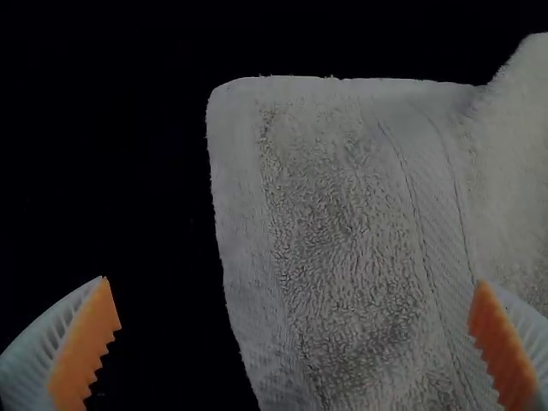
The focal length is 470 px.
Am I right that the point at [266, 349] is closer to the camera than the point at [341, 134], or not? Answer yes or no. yes
Looking from the camera, how much further away is the point at [281, 288] than the point at [58, 311]? Close to 5.4 centimeters.
At what distance from the camera does the point at [247, 147] appear? Somewhere near 17.1 centimeters.
Is the point at [421, 104] nearer than 42 centimeters to the camera or not? Answer yes or no. yes
